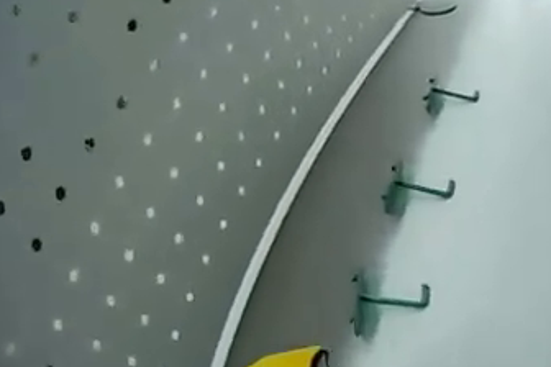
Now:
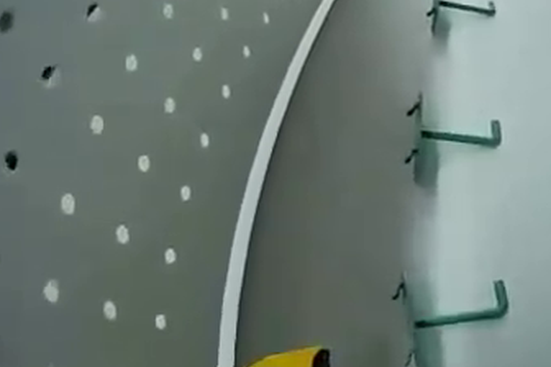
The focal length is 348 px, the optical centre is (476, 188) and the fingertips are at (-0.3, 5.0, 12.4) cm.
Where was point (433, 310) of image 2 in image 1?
[377, 293]
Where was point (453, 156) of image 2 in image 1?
[419, 201]
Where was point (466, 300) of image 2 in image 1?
[402, 292]
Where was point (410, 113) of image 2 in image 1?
[394, 168]
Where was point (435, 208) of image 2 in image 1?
[398, 231]
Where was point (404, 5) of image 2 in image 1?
[412, 90]
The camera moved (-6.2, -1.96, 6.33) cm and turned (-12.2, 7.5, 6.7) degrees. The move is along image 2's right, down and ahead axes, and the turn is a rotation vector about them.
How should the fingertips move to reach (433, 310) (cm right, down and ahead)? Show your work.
In image 1: (377, 293)
Lens distortion: small
Without the rotation = (377, 293) rotated by (12.2, -7.5, -6.7) degrees = (340, 232)
Parallax in x = 340 - 433 = -93 px
Pixels from centre = 340 - 476 = -136 px
Depth = (focal length × move right - pixels from centre × move ahead) / parallax = (348 × (-6.2) - (-136) × 6.33) / (-93) = (-2157.6 - (-860.88)) / (-93) = -1296.72 / (-93) = 13.9 cm
Right of the camera ≈ -1.8 cm
Down from the camera ≈ 5.2 cm
Offset = (right, down, depth) - fingertips = (-1.8, 5.2, 13.9) - (-0.3, 5.0, 12.4) = (-1.5, 0.2, 1.5) cm
If I closed now, would that point be between the fingertips? no
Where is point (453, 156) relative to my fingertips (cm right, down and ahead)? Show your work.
In image 1: (419, 201)
Lens distortion: small
Without the rotation = (419, 201) rotated by (12.2, -7.5, -6.7) degrees = (367, 135)
Parallax in x = 367 - 453 = -86 px
Pixels from centre = 367 - 476 = -109 px
Depth = (focal length × move right - pixels from centre × move ahead) / parallax = (348 × (-6.2) - (-109) × 6.33) / (-86) = (-2157.6 - (-689.97)) / (-86) = -1467.63 / (-86) = 17.1 cm
Right of the camera = (x - centre x) × depth / focal length = (453 - 476) × 17.1 / 348 = -1.1 cm
Down from the camera = (y - centre y) × depth / focal length = (156 - 188) × 17.1 / 348 = -1.6 cm
Offset = (right, down, depth) - fingertips = (-1.1, -1.6, 17.1) - (-0.3, 5.0, 12.4) = (-0.8, -6.6, 4.7) cm
If I closed now, would that point be between the fingertips? no
